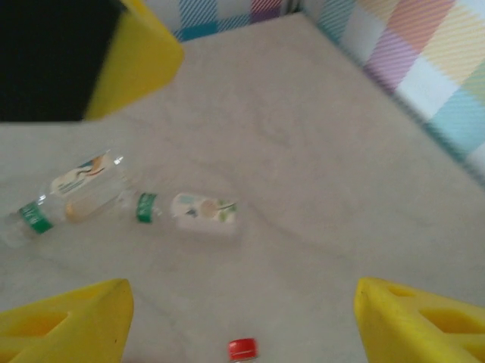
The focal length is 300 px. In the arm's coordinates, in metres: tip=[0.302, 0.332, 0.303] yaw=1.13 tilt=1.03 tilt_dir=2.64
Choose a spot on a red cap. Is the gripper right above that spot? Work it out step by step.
Red cap: at (241, 349)
Spot straight below the gripper: (217, 350)
Error right in the picture ~ 0.023 m
Error up in the picture ~ -0.001 m
Picture right, in the arm's axes = (cos(yaw), sin(yaw)) = (cos(1.13), sin(1.13)) = (0.427, 0.904)
Picture up, in the arm's axes = (-sin(yaw), cos(yaw)) = (-0.904, 0.427)
Move = error right * picture right + error up * picture up = 0.023 * (0.427, 0.904) + (-0.001) * (-0.904, 0.427) = (0.011, 0.020) m
New position = tip + move = (0.302, 0.332) + (0.011, 0.020) = (0.313, 0.352) m
Length of the move = sqrt(0.011**2 + 0.020**2) = 0.023 m
Lined up (within 0.02 m)? 0.023 >= 0.02, so no
